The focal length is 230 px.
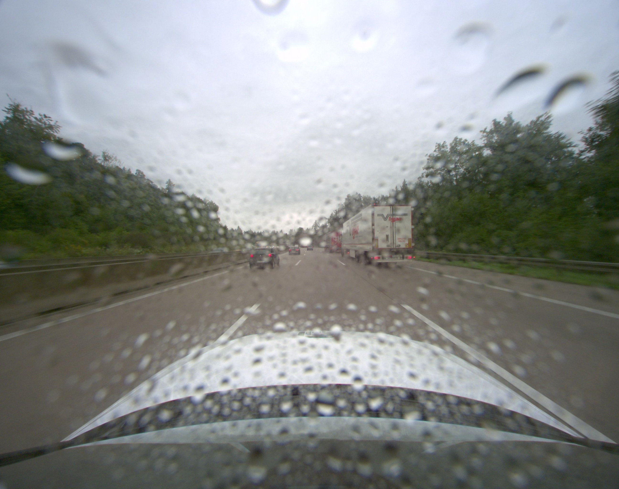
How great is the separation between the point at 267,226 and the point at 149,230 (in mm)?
60252

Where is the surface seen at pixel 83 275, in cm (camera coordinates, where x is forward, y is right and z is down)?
(665, -661, 91)

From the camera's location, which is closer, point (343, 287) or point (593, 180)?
point (343, 287)

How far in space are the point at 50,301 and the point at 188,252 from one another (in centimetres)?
5242

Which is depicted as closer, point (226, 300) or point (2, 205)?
point (226, 300)

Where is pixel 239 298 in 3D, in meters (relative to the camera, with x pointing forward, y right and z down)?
(6.84, -2.20, 1.62)

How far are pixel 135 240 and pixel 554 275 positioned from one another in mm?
48773

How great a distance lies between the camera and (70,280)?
6.27m

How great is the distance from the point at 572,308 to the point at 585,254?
900 cm

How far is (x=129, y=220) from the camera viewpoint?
60818 mm

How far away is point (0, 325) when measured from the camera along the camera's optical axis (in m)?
4.72

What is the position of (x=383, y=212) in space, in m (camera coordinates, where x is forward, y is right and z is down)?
(13.45, 4.06, -1.76)

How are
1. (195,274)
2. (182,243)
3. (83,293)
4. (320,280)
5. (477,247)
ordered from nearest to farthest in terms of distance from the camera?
(83,293) → (320,280) → (195,274) → (477,247) → (182,243)

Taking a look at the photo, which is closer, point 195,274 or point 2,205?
point 195,274

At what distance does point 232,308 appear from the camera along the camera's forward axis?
5.71 metres

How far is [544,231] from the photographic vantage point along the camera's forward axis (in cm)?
1429

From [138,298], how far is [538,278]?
47.6ft

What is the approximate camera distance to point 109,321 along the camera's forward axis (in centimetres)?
491

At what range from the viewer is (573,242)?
13431mm

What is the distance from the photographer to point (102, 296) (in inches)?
277

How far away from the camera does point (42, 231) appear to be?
38.6m

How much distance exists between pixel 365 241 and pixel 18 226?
50.0m

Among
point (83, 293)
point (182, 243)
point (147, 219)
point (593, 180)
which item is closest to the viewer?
point (83, 293)
